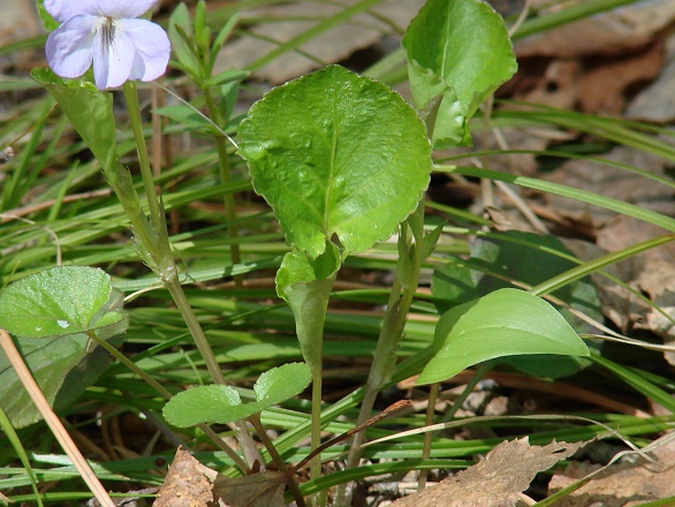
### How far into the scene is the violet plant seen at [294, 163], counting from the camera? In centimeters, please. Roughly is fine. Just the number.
19

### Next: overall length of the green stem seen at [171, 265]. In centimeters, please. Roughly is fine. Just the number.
6

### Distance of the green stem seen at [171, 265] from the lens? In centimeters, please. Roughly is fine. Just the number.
19

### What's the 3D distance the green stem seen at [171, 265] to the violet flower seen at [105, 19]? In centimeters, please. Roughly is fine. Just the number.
4

